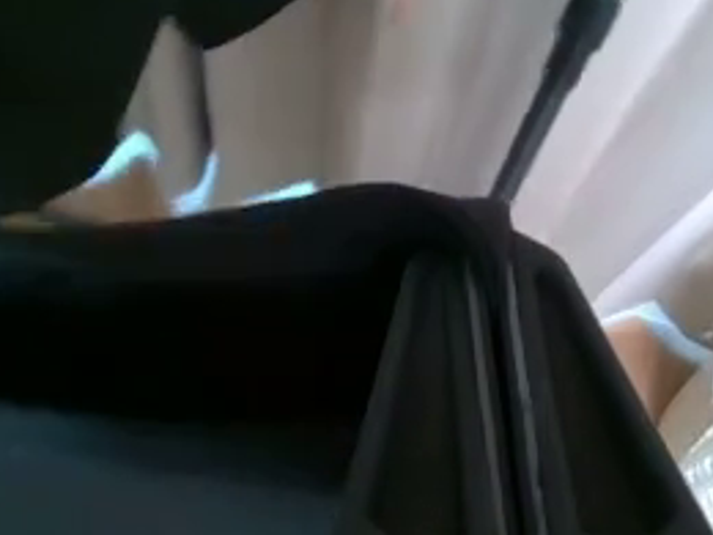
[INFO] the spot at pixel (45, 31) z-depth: 571 millimetres.
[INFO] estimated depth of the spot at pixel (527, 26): 897 millimetres.
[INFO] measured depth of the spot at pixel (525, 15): 891 millimetres.
